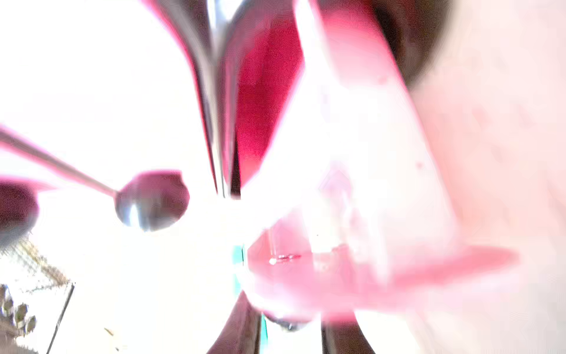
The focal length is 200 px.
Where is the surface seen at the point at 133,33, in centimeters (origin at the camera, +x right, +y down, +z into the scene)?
(-4.7, -4.0, 6.1)

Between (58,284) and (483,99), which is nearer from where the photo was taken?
(483,99)

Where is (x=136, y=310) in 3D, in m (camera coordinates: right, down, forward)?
(-0.400, 0.341, 0.526)

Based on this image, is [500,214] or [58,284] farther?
[58,284]

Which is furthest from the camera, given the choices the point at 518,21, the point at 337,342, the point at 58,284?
the point at 58,284

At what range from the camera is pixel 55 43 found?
63mm

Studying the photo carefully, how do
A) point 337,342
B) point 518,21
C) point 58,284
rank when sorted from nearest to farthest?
point 518,21
point 337,342
point 58,284

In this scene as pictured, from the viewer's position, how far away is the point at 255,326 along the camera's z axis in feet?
0.23

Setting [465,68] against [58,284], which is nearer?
[465,68]

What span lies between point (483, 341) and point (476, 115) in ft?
0.18

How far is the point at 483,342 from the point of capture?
0.173ft

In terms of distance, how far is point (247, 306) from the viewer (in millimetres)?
71

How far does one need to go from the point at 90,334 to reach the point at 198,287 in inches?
12.31

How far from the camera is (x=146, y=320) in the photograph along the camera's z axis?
561mm

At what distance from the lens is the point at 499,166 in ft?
0.14

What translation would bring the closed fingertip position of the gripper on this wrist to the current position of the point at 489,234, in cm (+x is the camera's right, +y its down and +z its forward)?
(4.9, -3.7, -4.7)

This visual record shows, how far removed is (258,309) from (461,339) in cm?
6.5

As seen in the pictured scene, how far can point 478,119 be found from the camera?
4.7 centimetres

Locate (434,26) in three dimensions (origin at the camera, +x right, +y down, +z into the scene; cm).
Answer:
(4.1, -3.8, 5.4)

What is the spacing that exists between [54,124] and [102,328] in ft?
2.42

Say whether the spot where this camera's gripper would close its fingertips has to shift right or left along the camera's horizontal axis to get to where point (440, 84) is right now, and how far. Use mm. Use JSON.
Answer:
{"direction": "right", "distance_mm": 42}

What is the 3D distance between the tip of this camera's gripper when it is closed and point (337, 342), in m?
0.04

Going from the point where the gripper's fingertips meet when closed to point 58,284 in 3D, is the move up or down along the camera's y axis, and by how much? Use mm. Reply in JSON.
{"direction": "down", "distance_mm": 135}

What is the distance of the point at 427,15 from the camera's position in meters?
0.06

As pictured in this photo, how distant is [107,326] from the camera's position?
0.54 m
